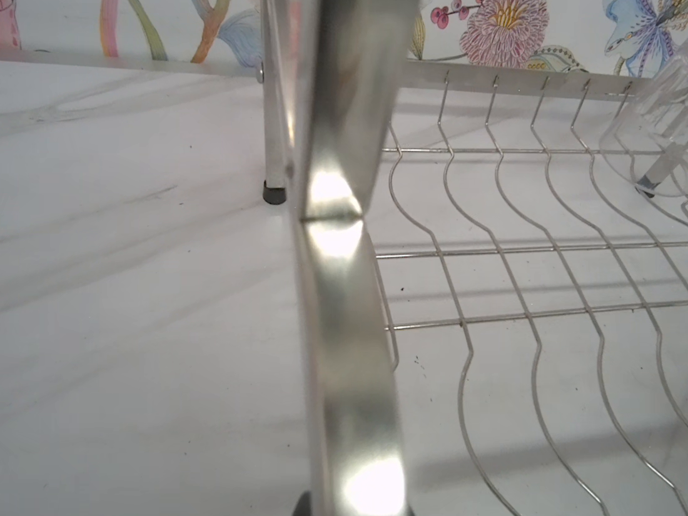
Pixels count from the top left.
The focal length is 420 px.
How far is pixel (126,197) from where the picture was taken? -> I'd estimate 26.7 centimeters.
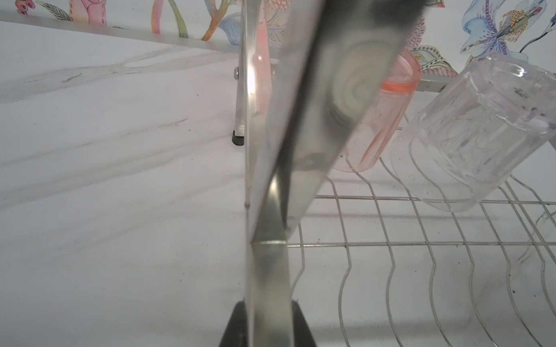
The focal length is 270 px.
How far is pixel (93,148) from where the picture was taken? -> I'd estimate 24.9 centimeters.
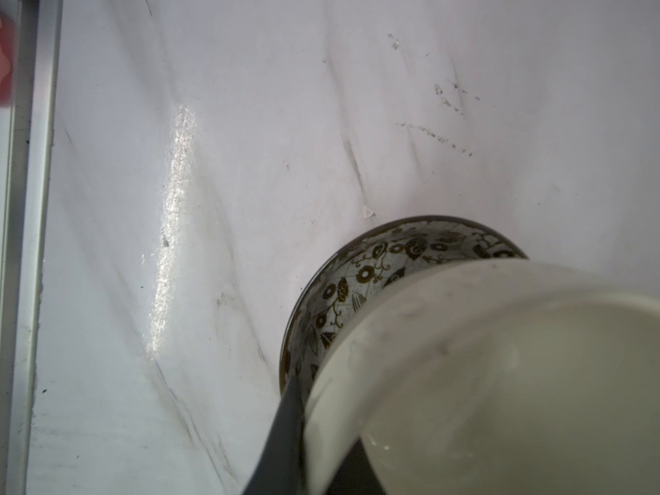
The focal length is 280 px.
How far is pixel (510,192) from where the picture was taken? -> I'd estimate 17.5 centimeters.
